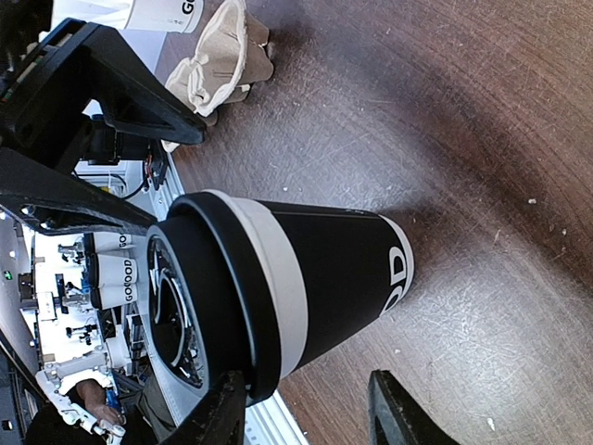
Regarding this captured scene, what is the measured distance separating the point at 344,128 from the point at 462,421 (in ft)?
0.66

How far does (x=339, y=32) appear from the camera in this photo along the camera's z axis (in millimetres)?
200

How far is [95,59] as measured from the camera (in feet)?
0.38

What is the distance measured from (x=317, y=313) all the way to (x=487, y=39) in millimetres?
158

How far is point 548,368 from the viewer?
0.360ft

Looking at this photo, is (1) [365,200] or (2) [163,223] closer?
(2) [163,223]

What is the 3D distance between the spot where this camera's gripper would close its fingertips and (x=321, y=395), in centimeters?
17.0

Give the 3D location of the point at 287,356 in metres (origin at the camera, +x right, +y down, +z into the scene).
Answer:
(-0.005, 0.046, 0.100)

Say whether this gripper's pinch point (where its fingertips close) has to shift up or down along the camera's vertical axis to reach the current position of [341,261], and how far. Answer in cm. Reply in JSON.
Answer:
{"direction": "up", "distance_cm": 3.8}

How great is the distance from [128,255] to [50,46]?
720 mm

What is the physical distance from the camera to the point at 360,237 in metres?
0.14

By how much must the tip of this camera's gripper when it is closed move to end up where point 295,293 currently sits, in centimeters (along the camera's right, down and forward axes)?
(-0.4, -3.0, 1.0)

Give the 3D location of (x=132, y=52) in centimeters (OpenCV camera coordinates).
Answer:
(-8.3, -8.2, 12.4)

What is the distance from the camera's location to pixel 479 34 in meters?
0.13

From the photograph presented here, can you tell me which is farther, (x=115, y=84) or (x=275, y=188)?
(x=275, y=188)

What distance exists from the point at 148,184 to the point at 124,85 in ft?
1.59

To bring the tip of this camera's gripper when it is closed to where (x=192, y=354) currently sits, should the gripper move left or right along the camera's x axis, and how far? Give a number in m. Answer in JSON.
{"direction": "left", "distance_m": 0.044}

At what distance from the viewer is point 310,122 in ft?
0.75

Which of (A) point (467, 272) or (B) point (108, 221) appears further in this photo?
(A) point (467, 272)

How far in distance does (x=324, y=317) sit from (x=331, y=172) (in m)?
0.12

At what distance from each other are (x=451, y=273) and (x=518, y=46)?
0.408 feet

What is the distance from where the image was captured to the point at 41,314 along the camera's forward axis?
254.4 cm

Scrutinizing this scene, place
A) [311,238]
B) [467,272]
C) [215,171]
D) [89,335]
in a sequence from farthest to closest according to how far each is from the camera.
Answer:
[89,335] → [215,171] → [467,272] → [311,238]

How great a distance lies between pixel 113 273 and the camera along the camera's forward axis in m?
0.66

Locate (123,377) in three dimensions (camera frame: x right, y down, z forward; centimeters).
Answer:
(-189.0, 167.8, 269.3)

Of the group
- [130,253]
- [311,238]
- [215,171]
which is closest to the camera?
[311,238]

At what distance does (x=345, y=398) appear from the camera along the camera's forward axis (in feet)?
0.70
